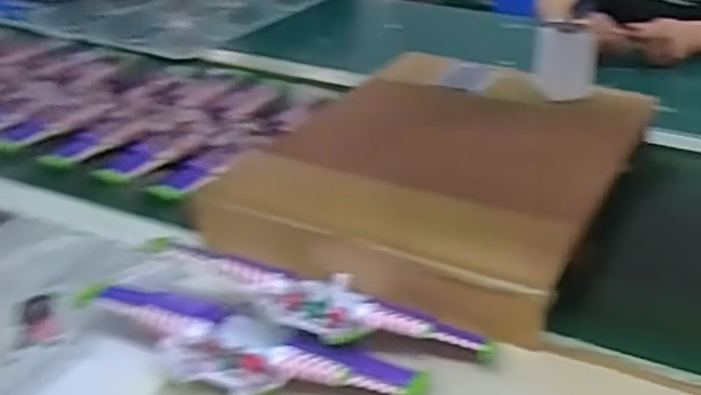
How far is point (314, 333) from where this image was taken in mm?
602

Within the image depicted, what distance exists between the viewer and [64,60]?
114.7 centimetres

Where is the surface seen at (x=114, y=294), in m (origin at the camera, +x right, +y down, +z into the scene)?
(-0.184, 0.078, 0.651)

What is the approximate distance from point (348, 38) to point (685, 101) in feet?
1.988

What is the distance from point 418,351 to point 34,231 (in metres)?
0.418

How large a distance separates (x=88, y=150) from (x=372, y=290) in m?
0.426

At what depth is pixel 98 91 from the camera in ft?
3.473

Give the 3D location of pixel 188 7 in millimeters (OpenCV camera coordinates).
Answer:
(-284, -347, 1445)

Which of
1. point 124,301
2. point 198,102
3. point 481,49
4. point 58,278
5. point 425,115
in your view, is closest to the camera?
point 124,301

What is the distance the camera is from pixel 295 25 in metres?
1.370

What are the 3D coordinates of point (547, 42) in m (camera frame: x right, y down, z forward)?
(0.238, -0.186, 0.882)

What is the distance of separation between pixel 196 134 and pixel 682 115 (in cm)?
81.7

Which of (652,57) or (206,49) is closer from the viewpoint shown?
(652,57)

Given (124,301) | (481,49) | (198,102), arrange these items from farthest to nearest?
(481,49), (198,102), (124,301)

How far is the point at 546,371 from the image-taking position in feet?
1.932

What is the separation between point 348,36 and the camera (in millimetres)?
1378

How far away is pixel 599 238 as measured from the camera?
77.7cm

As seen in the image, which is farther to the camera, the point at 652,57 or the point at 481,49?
the point at 481,49

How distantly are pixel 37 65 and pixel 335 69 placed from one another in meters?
0.434

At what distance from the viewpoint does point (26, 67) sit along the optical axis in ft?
3.768

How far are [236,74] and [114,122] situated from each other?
8.52 inches

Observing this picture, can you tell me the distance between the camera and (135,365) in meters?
0.628

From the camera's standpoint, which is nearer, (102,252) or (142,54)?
(102,252)
